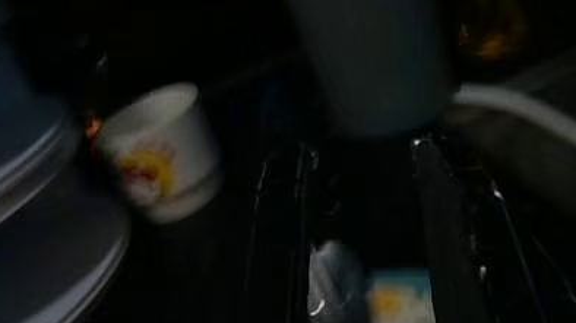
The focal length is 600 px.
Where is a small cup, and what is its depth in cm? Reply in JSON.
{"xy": [158, 142], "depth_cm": 44.5}
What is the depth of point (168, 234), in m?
0.448
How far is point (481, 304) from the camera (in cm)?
7.0
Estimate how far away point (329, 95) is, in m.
0.478
